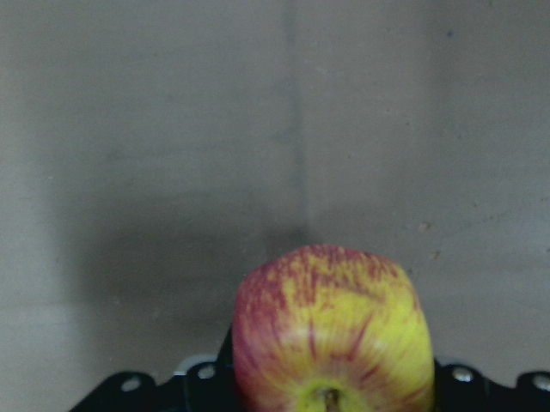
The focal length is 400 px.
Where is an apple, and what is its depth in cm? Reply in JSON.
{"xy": [331, 335], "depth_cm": 10.5}
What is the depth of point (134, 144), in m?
0.166
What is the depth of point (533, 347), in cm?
18.8
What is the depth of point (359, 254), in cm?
12.6
